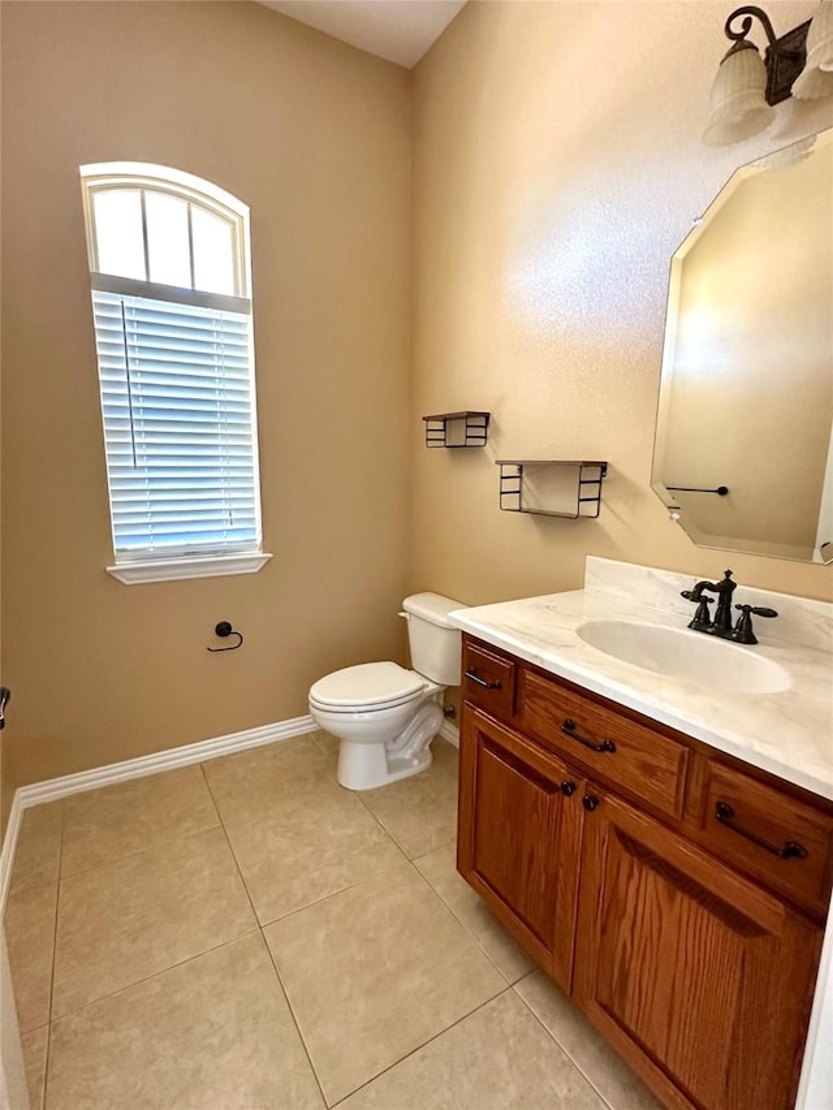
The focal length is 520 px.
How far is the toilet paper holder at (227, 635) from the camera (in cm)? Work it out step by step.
Edge pixels: (206, 647), (241, 647)
Physical size ~ 15.7 cm
Size in pixels = 241 - 206 = 35 px
Distance from the camera = focal length * physical size / size in pixels = 520 * 15.7 / 35 = 233.3 cm
